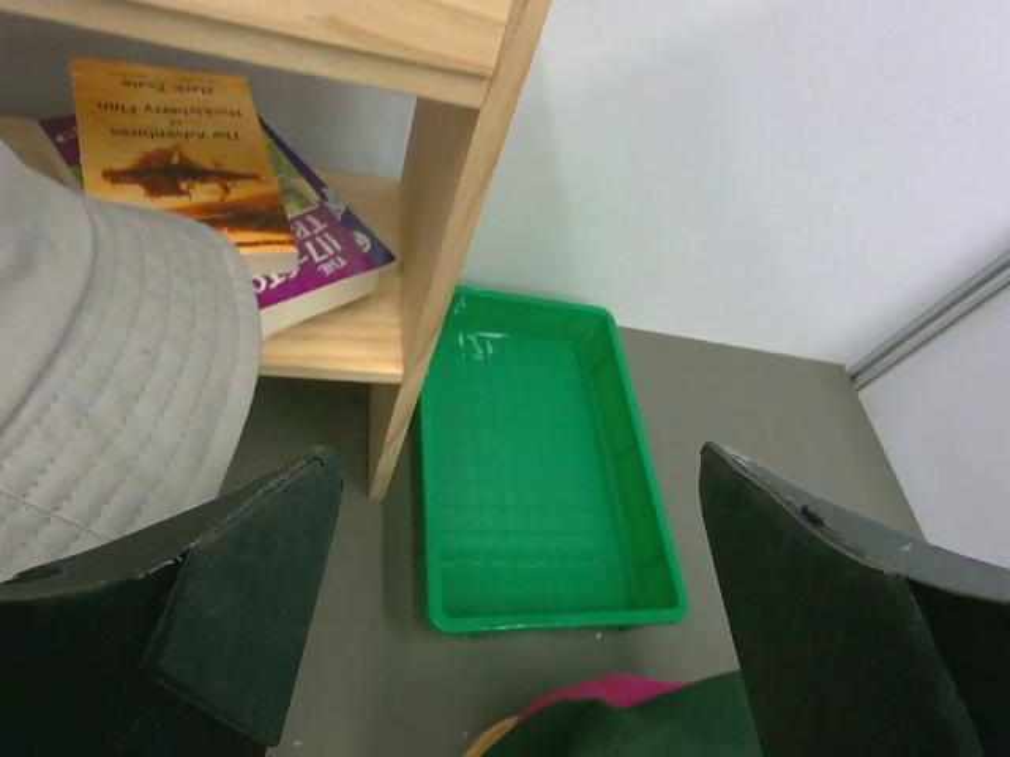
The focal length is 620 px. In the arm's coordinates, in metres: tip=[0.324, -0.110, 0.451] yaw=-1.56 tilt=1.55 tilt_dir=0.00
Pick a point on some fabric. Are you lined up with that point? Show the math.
Fabric: pixel (131, 322)
Where the gripper would land if lowered vertically: (318, 738)
Gap right in the image: about -0.101 m
Gap up in the image: about 0.034 m
Image right, in the arm's axes = (cos(yaw), sin(yaw)) = (cos(-1.56), sin(-1.56)) = (0.011, -1.000)
Image up, in the arm's axes = (-sin(yaw), cos(yaw)) = (1.000, 0.011)
Move = gap right * image right + gap up * image up = -0.101 * (0.011, -1.000) + 0.034 * (1.000, 0.011) = (0.033, 0.101) m
New position = tip + move = (0.324, -0.110) + (0.033, 0.101) = (0.357, -0.009) m
Distance to move = sqrt(0.033^2 + 0.101^2) = 0.106 m
Lined up (within 0.02 m)? 0.106 >= 0.02, so no
